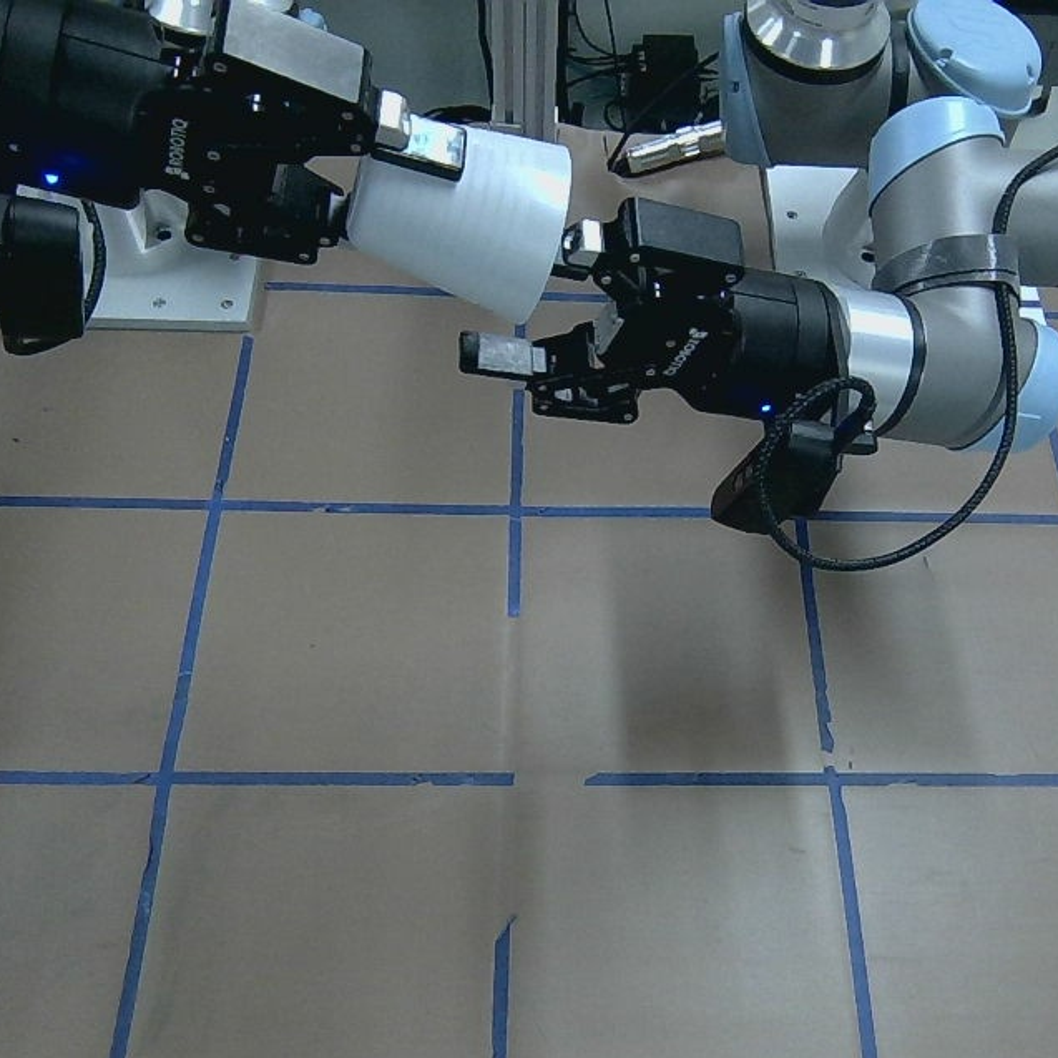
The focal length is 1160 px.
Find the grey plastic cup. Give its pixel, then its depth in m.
(490, 238), 0.493 m
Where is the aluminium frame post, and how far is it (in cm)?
(524, 32), 109.0 cm
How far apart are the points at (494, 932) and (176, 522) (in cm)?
42.9
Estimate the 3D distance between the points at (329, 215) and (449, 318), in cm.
55.6
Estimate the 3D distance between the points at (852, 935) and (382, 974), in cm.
32.3
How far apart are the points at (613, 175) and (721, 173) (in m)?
0.110
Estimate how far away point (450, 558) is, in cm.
94.5
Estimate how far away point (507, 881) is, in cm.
81.3
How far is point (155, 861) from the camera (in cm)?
80.5
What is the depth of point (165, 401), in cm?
100.6
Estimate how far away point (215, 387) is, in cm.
102.5
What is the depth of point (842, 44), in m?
0.893
